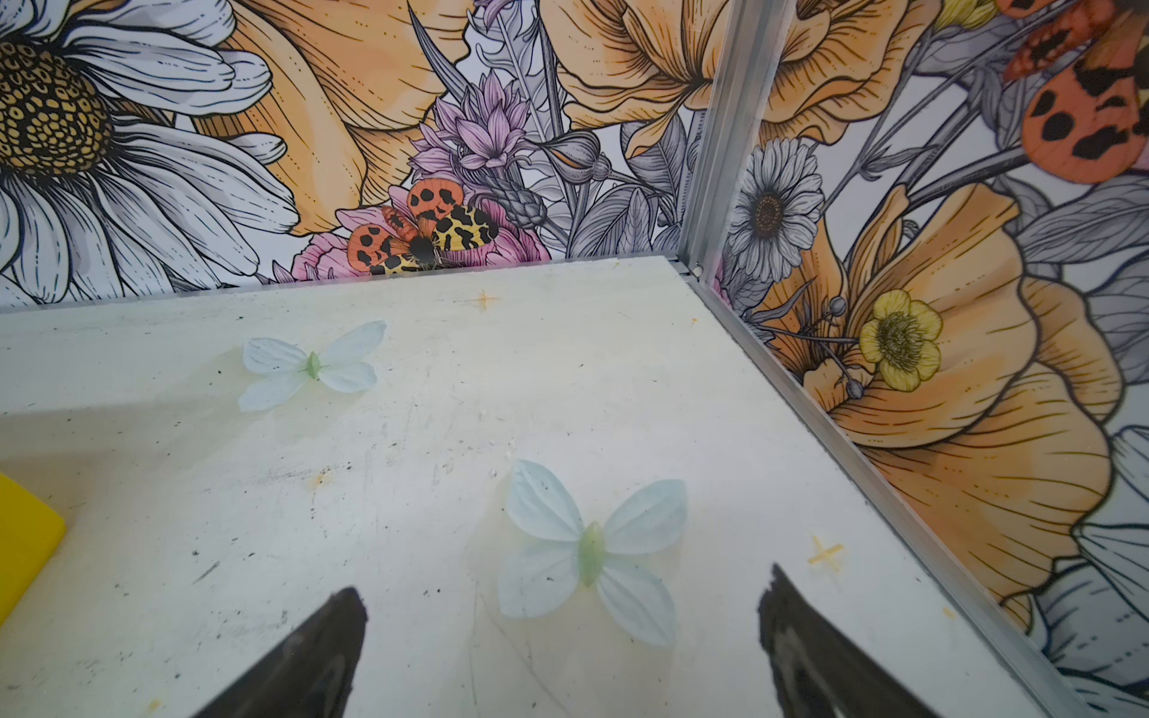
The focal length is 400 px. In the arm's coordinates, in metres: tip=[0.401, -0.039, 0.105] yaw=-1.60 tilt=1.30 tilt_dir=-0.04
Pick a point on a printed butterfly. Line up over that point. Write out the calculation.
Printed butterfly: pixel (584, 554)
Spot straight below the gripper: (555, 706)
Error right in the picture ≈ 0.015 m
Error up in the picture ≈ 0.058 m
Picture right, in the arm's axes = (cos(yaw), sin(yaw)) = (cos(-1.60), sin(-1.60)) = (-0.029, -1.000)
Picture up, in the arm's axes = (-sin(yaw), cos(yaw)) = (1.000, -0.029)
Move = error right × picture right + error up × picture up = 0.015 × (-0.029, -1.000) + 0.058 × (1.000, -0.029) = (0.058, -0.017) m
New position = tip + move = (0.401, -0.039) + (0.058, -0.017) = (0.459, -0.056) m
Length of the move = √(0.058² + (-0.017)²) = 0.060 m
Lined up before the move (within 0.02 m)? 0.060 ≥ 0.02, so no
